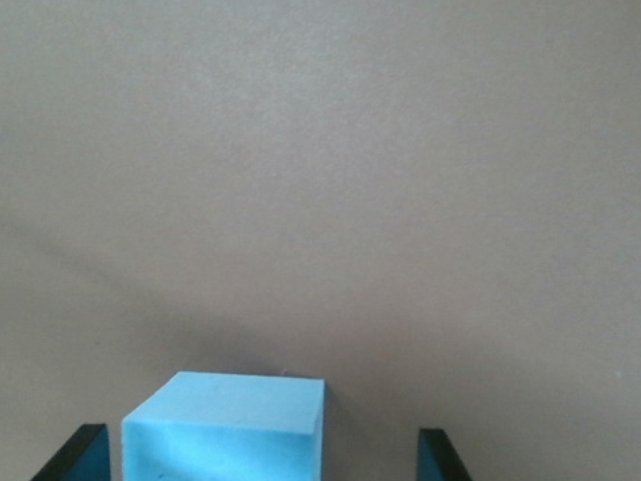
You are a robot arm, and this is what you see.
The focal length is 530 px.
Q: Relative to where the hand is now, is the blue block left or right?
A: left
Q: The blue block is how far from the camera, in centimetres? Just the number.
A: 15.8
